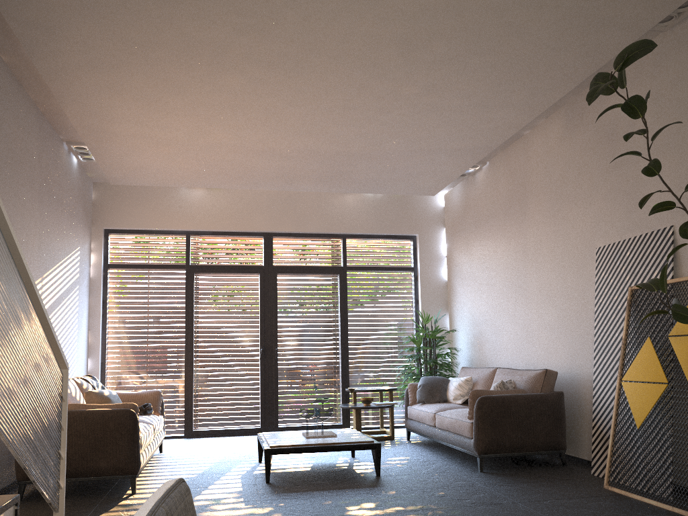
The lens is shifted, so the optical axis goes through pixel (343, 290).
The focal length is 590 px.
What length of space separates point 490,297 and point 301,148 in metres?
3.06

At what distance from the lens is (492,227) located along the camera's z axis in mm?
7605

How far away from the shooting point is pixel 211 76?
16.3ft

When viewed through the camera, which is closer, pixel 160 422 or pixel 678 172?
pixel 678 172

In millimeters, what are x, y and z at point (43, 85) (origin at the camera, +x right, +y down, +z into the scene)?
(-2700, -1841, 5342)

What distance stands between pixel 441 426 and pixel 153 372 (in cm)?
418

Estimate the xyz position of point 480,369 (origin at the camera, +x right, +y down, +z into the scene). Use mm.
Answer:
(1636, 947, 7120)

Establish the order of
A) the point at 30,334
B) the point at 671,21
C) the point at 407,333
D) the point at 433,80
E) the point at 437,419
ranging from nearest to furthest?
the point at 30,334 → the point at 671,21 → the point at 433,80 → the point at 437,419 → the point at 407,333

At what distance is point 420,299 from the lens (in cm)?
899

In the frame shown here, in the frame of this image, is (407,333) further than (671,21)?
Yes

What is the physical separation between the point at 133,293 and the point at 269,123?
3.66 m

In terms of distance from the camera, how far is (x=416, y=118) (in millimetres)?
5941

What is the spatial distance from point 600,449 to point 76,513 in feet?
13.8

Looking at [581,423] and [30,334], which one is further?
[581,423]

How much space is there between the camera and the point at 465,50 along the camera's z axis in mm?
4622

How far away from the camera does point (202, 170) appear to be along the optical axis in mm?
7452

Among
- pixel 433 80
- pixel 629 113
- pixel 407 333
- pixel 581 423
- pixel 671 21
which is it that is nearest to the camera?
pixel 629 113

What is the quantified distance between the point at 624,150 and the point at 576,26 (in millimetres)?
1282

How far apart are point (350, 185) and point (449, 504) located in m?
4.99

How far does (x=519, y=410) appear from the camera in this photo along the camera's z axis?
18.1 feet

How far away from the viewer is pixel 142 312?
27.4ft

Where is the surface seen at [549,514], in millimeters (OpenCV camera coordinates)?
(1371, 1489, 3962)

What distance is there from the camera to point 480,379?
6.90 m
